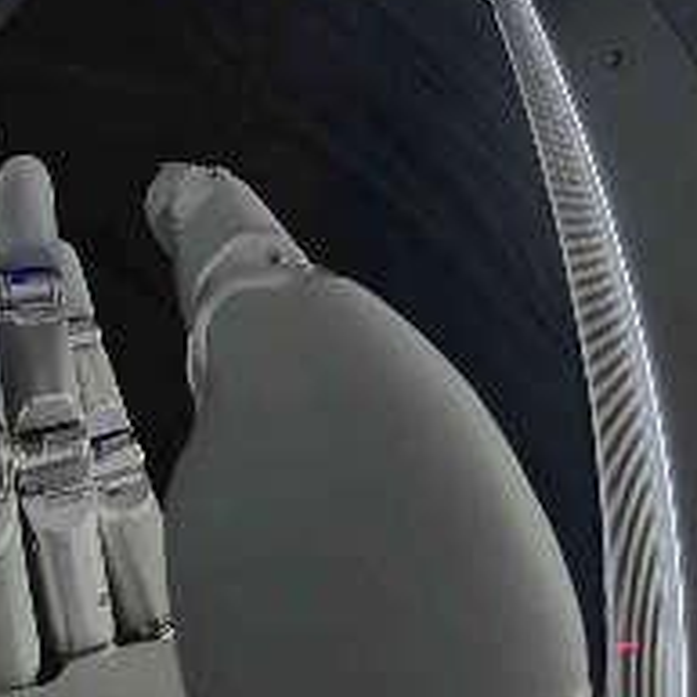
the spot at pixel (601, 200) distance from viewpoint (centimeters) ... 176
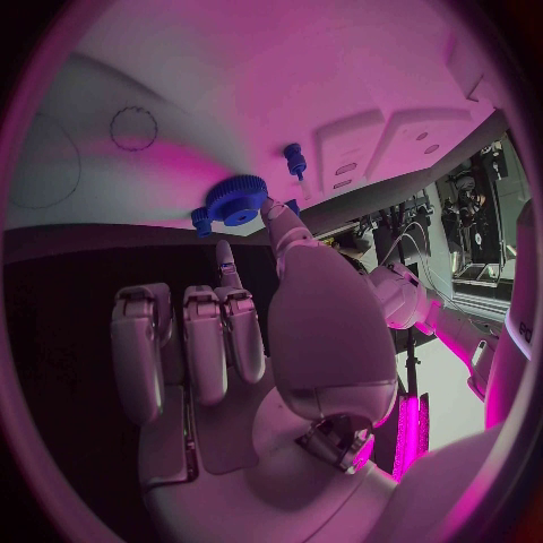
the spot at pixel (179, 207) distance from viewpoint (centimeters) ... 12
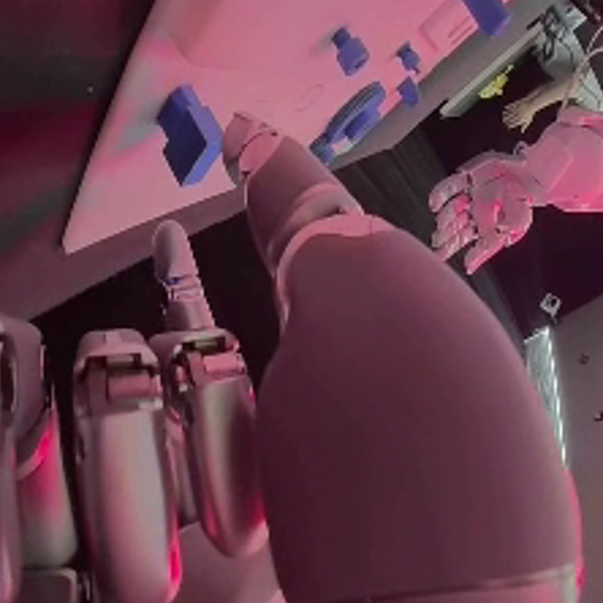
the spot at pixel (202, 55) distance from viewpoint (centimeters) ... 10
